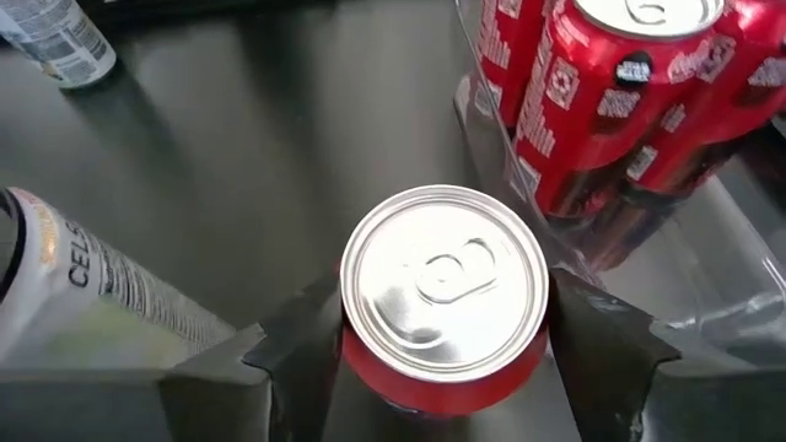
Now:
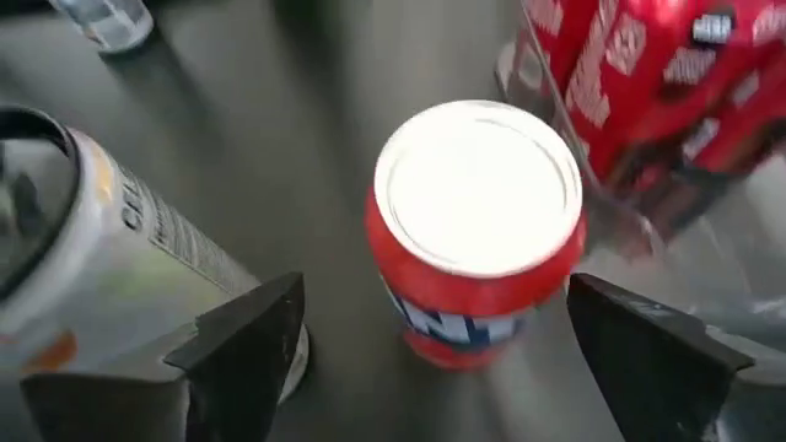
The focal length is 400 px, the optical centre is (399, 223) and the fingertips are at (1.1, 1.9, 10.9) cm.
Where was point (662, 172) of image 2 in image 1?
[611, 194]
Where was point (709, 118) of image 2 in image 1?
[646, 145]
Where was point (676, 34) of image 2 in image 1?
[603, 78]
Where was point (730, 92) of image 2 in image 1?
[660, 123]
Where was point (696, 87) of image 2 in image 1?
[628, 121]
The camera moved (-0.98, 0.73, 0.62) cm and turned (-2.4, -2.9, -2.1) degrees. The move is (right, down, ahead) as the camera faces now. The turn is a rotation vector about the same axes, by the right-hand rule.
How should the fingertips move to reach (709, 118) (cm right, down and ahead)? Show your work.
In image 1: (646, 145)
Lens distortion: small
Without the rotation = (646, 145) rotated by (2.4, 2.9, 2.1) degrees = (680, 134)
Parallax in x = 680 - 709 = -29 px
Pixels from centre = 680 - 399 = 281 px
Depth = (focal length * move right - pixels from centre * move ahead) / parallax = (400 * (-0.98) - 281 * 0.62) / (-29) = (-392 - 174.22) / (-29) = -566.22 / (-29) = 19.5 cm
Right of the camera ~ 15.3 cm
Down from the camera ~ -5.2 cm
Offset = (right, down, depth) - fingertips = (15.3, -5.2, 19.5) - (1.1, 1.9, 10.9) = (14.2, -7.1, 8.6) cm
Between the fingers? no
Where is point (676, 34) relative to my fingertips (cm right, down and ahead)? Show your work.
In image 1: (603, 78)
Lens distortion: small
Without the rotation = (603, 78) rotated by (2.4, 2.9, 2.1) degrees = (639, 63)
Parallax in x = 639 - 676 = -37 px
Pixels from centre = 639 - 399 = 240 px
Depth = (focal length * move right - pixels from centre * move ahead) / parallax = (400 * (-0.98) - 240 * 0.62) / (-37) = (-392 - 148.8) / (-37) = -540.8 / (-37) = 14.6 cm
Right of the camera = (x - centre x) * depth / focal length = (676 - 399) * 14.6 / 400 = 10.1 cm
Down from the camera = (y - centre y) * depth / focal length = (34 - 223) * 14.6 / 400 = -6.9 cm
Offset = (right, down, depth) - fingertips = (10.1, -6.9, 14.6) - (1.1, 1.9, 10.9) = (9.0, -8.8, 3.7) cm
Between the fingers? no
